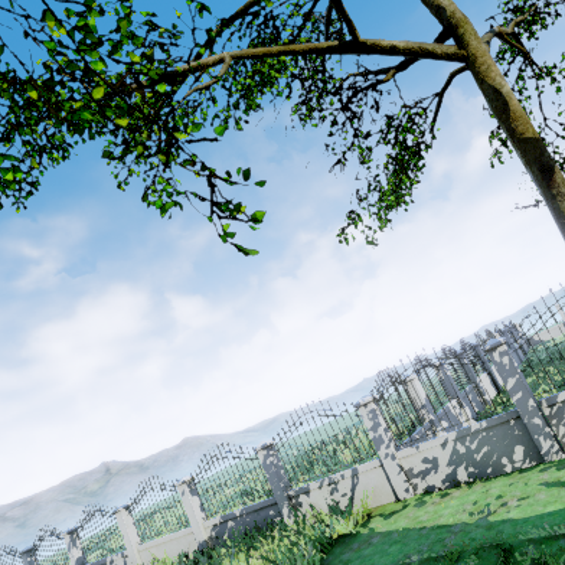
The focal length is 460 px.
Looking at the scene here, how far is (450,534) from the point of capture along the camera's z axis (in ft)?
21.7

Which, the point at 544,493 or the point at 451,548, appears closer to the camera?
the point at 451,548

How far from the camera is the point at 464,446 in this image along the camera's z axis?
9059mm

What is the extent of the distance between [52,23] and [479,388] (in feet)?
56.7

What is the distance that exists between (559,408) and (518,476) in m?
1.50

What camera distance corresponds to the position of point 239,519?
12235 millimetres

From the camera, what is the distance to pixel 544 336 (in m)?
33.2

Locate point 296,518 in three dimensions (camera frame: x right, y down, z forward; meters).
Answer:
(0.37, 5.72, 10.82)

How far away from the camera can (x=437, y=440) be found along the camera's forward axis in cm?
935

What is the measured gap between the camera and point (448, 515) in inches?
293

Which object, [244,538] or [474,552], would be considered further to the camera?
[244,538]

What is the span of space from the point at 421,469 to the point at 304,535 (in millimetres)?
2862

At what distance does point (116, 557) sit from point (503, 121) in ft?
64.7

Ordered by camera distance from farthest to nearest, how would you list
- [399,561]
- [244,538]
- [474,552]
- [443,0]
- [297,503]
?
1. [443,0]
2. [244,538]
3. [297,503]
4. [399,561]
5. [474,552]

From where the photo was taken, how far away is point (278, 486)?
11405 millimetres

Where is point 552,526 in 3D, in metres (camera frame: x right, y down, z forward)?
(3.38, 3.06, 5.39)

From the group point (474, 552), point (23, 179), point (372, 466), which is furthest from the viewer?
point (23, 179)

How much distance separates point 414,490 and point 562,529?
15.8ft

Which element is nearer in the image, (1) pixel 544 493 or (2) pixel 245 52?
(1) pixel 544 493

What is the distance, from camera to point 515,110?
51.5 feet

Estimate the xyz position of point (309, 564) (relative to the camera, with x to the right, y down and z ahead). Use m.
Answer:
(0.50, 5.09, 8.00)

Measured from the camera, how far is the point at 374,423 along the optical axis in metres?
10.1

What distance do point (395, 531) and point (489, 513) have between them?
186 cm
